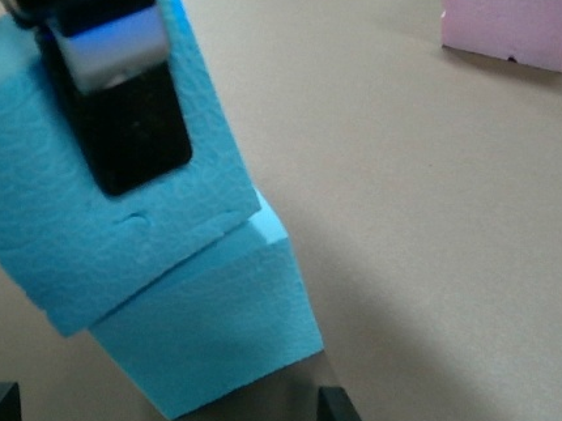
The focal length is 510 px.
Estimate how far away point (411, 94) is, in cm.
25.5
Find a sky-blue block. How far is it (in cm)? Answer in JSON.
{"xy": [225, 320], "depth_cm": 14.9}
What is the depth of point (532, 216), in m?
0.185
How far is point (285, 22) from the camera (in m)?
0.351
